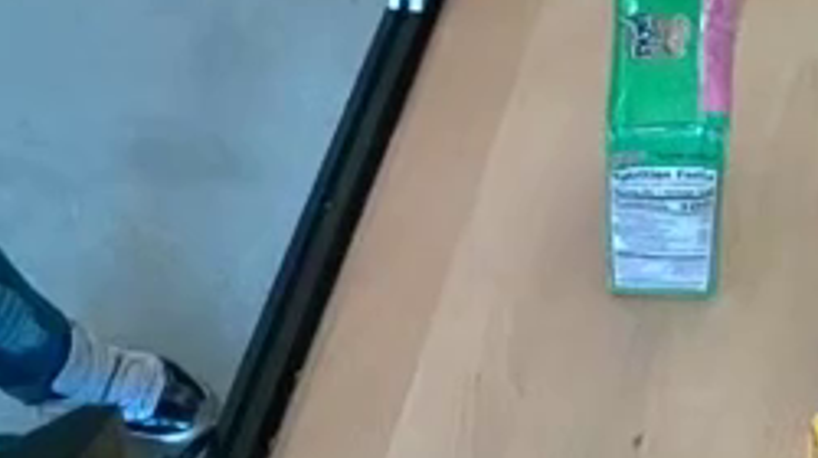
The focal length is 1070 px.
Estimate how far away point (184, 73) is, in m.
1.71
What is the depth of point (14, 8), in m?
1.88
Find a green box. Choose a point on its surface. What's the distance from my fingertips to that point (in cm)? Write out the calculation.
Where the fingertips would meet: pixel (487, 456), depth ≈ 10.9 cm
Green box: pixel (675, 1), depth ≈ 35.0 cm
Ahead = object depth − fingertip depth = 35.0 − 10.9 = 24.1 cm
Right of the fingertips ≈ 8.5 cm
Down from the fingertips ≈ -10.9 cm
Total distance = √(ahead² + right² + down²) = √(24.1² + 8.5² + (-10.9)²) = 27.8 cm
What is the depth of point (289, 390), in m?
0.47
